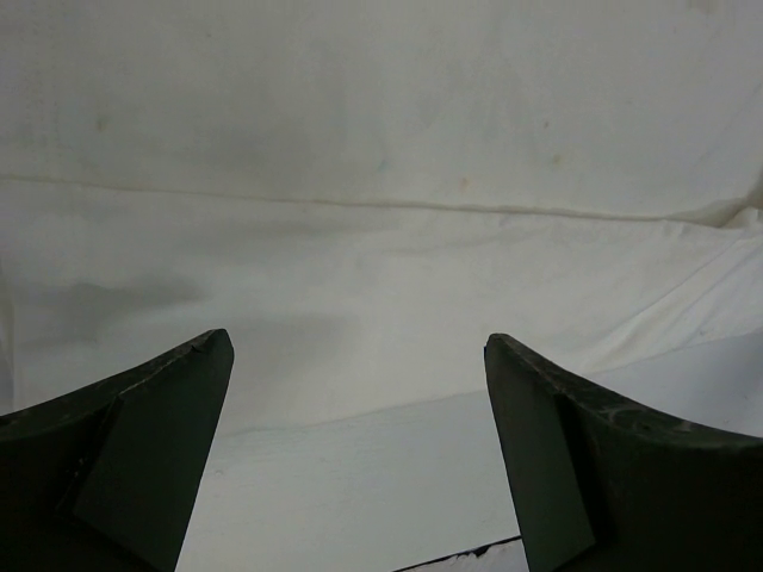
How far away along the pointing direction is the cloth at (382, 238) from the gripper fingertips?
Roughly 5.9 centimetres.
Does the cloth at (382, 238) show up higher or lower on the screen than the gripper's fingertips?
Higher.
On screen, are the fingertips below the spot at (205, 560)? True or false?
False.
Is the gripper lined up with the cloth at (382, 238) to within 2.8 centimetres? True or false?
True.
